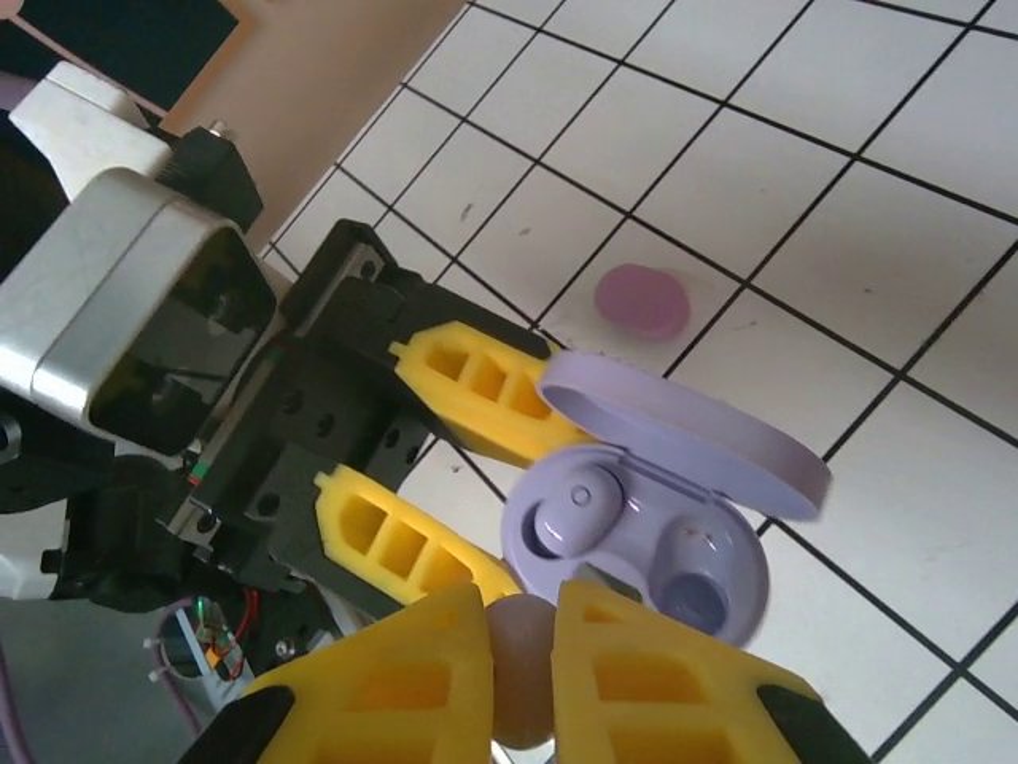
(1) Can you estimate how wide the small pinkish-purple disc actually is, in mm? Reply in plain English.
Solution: The true width of the small pinkish-purple disc is 42 mm.
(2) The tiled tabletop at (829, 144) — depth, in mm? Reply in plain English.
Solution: The tiled tabletop appears at a camera distance of 386 mm.
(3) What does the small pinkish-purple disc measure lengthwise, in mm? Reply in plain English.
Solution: The physical length of the small pinkish-purple disc comes to roughly 61 mm.
